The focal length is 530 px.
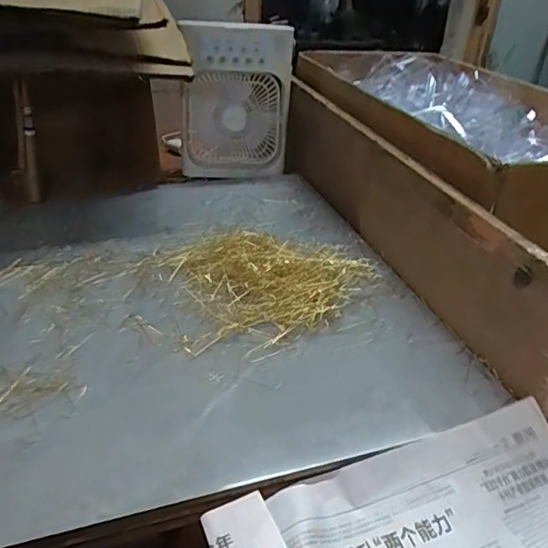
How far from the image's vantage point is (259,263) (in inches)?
25.40

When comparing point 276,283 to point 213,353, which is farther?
point 276,283

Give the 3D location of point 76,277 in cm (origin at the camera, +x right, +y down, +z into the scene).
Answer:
(-24.4, 0.5, 65.6)

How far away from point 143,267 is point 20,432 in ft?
0.905

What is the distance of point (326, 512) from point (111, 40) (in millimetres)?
622

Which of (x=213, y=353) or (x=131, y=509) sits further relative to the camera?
(x=213, y=353)

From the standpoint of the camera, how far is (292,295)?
605 millimetres

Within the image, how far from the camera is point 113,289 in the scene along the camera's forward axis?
641mm

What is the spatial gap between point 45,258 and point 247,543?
47.1cm

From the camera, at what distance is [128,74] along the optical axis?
732 mm

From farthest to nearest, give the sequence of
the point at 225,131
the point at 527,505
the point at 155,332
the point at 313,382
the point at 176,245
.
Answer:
1. the point at 225,131
2. the point at 176,245
3. the point at 155,332
4. the point at 313,382
5. the point at 527,505

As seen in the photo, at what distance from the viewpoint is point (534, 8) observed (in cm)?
143.7

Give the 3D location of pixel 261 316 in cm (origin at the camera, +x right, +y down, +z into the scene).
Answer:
(-1.4, 4.8, 59.4)

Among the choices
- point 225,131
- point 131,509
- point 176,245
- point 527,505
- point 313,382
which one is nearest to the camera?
point 131,509

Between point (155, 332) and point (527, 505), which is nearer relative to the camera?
point (527, 505)

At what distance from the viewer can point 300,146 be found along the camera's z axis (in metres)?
0.951

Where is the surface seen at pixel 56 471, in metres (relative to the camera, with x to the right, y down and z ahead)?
(-0.174, 0.158, 0.425)

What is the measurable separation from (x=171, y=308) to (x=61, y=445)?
207 millimetres

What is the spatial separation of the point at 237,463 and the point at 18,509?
0.166 meters

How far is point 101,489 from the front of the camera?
0.409 metres

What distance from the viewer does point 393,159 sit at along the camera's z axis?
67.9 centimetres

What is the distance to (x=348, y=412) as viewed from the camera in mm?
490

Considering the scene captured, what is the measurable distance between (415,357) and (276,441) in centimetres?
19.3
